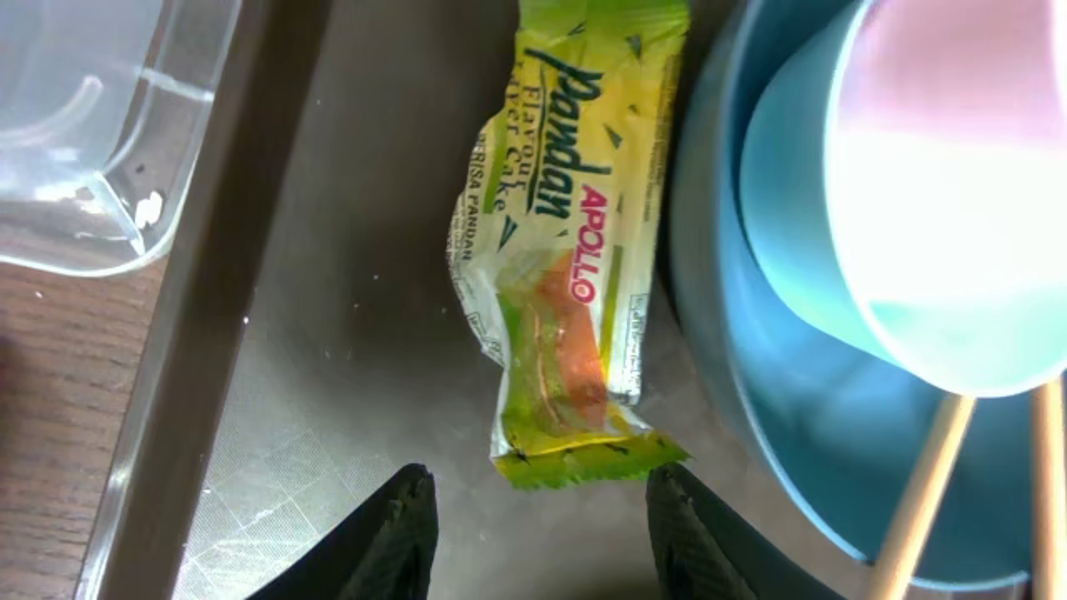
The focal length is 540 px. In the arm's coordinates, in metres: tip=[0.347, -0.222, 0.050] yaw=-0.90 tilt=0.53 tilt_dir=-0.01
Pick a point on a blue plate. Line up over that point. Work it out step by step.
Blue plate: pixel (827, 409)
Where the gripper would land: (489, 445)
Error right in the image ≈ 0.120 m
Error up in the image ≈ -0.006 m (measured in the arm's xy plane; from this camera angle, the point appears above the landing spot)
Image right, in the arm's axes = (cos(yaw), sin(yaw)) = (cos(-0.90), sin(-0.90)) = (0.622, -0.783)
Image up, in the arm's axes = (-sin(yaw), cos(yaw)) = (0.783, 0.622)
Move = error right * image right + error up * image up = 0.120 * (0.622, -0.783) + (-0.006) * (0.783, 0.622) = (0.070, -0.098) m
Goal = tip + move = (0.347, -0.222) + (0.070, -0.098) = (0.417, -0.320) m
Distance to move = sqrt(0.070^2 + (-0.098)^2) = 0.120 m
Lined up before moving (within 0.02 m)? 0.120 >= 0.02, so no
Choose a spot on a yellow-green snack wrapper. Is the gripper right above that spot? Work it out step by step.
Yellow-green snack wrapper: pixel (557, 209)
Where the gripper would land: (489, 445)
Error right in the image ≈ 0.020 m
Error up in the image ≈ 0.054 m
Image right, in the arm's axes = (cos(yaw), sin(yaw)) = (cos(-0.90), sin(-0.90)) = (0.622, -0.783)
Image up, in the arm's axes = (-sin(yaw), cos(yaw)) = (0.783, 0.622)
Move = error right * image right + error up * image up = 0.020 * (0.622, -0.783) + 0.054 * (0.783, 0.622) = (0.055, 0.018) m
Goal = tip + move = (0.347, -0.222) + (0.055, 0.018) = (0.402, -0.204) m
Distance to move = sqrt(0.055^2 + 0.018^2) = 0.058 m
Lined up (within 0.02 m)? 0.058 >= 0.02, so no
